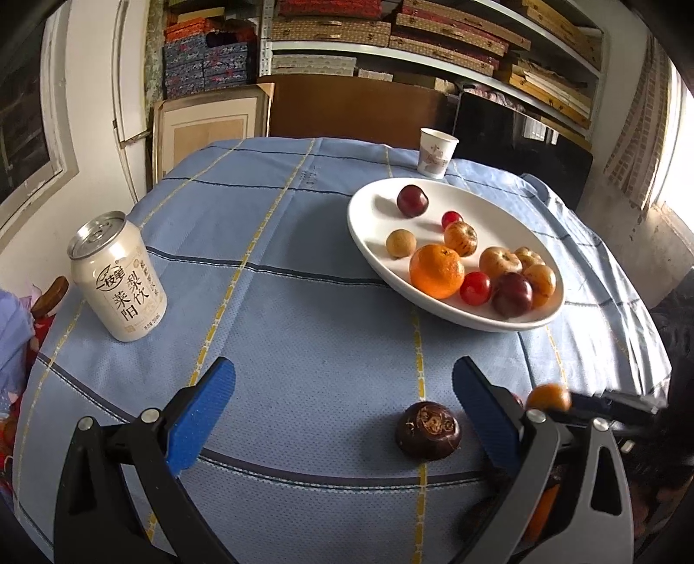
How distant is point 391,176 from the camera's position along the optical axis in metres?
0.429

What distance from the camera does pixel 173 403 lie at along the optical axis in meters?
0.071

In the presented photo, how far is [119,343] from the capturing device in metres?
0.161

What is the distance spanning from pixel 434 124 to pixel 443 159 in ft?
2.917

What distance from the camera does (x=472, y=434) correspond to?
14.9 cm

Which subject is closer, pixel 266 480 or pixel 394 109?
pixel 266 480

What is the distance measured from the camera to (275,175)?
15.22 inches

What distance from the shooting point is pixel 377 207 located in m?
0.305

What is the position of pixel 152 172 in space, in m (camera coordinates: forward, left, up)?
(1.075, 1.028, 0.614)

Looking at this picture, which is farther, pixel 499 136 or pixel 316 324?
pixel 499 136

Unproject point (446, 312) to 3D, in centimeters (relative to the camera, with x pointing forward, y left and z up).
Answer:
(18.0, -7.3, -1.9)

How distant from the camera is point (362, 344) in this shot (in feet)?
0.640

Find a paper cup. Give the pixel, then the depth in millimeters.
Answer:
(436, 152), 414 millimeters

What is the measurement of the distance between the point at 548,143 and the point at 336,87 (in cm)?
112.6

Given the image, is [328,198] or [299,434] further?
[328,198]

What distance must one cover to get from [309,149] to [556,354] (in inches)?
21.00

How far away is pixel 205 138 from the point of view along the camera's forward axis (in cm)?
101.9

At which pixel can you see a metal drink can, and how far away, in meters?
[117,278], 0.129 meters

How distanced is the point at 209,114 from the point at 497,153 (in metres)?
1.413
